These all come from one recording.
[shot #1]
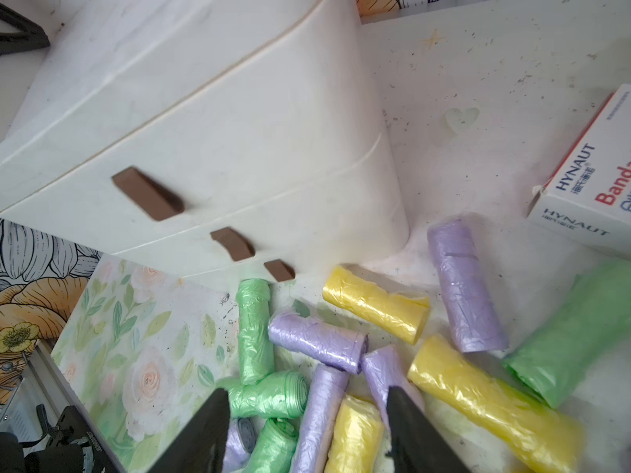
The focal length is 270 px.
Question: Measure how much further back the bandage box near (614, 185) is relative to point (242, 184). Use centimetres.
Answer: approx. 3.5 cm

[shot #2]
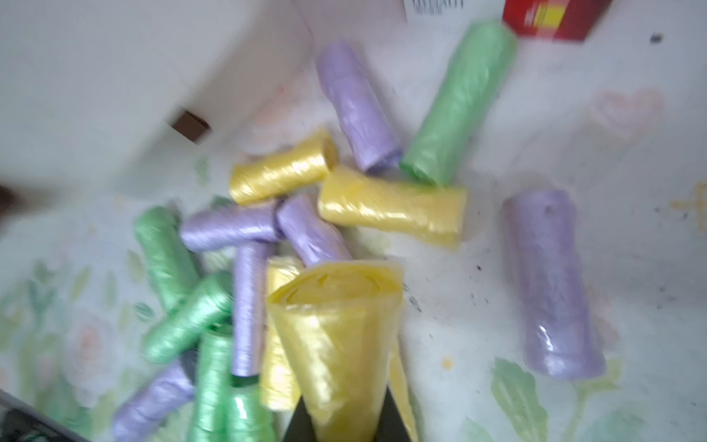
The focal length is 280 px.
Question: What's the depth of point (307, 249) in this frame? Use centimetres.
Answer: approx. 21.3 cm

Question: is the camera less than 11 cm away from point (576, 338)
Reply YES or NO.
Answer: NO

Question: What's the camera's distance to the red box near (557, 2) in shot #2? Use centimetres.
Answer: approx. 18.1 cm

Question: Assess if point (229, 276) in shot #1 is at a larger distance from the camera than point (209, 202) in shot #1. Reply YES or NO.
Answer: YES

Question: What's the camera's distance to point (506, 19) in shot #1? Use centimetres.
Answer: approx. 33.6 cm

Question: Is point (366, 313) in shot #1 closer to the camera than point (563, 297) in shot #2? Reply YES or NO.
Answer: NO

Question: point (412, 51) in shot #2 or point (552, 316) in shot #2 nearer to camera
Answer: point (552, 316) in shot #2

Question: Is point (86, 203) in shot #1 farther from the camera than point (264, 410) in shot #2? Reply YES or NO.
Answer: NO

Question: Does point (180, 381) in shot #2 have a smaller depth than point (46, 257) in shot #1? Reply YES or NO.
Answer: YES

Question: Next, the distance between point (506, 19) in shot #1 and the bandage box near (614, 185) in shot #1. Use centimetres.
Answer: approx. 25.1 cm

